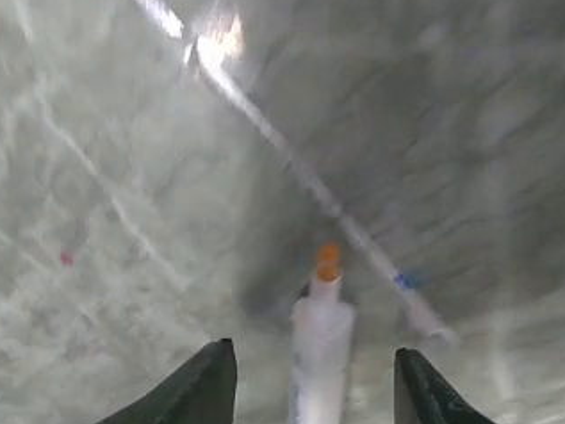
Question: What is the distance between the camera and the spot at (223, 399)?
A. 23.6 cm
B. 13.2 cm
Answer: B

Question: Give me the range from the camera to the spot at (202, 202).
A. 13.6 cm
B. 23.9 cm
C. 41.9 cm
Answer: A

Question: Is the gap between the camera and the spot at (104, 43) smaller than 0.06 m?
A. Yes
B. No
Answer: B

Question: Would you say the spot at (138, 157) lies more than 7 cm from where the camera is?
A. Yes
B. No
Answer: A

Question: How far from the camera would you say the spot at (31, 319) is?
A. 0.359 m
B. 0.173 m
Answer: B

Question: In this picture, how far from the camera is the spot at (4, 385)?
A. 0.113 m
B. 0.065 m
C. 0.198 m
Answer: C

